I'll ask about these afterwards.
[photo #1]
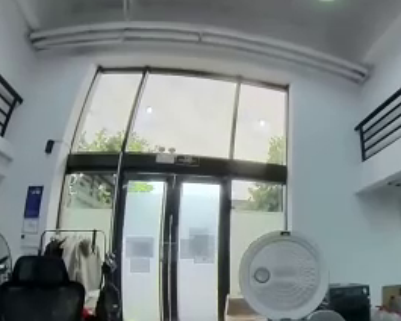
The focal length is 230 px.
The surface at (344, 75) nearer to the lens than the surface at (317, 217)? no
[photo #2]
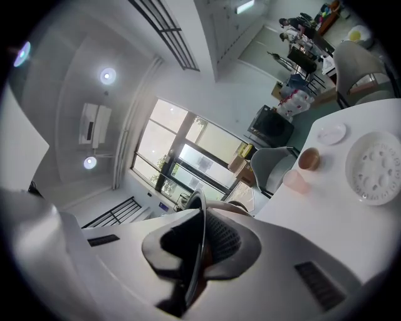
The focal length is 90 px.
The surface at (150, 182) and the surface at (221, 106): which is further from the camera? the surface at (150, 182)
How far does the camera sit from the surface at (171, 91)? 3.9 m
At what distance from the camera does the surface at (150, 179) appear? 5.5 m
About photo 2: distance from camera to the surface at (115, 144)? 4.4 m
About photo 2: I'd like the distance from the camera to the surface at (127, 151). 5.0 m
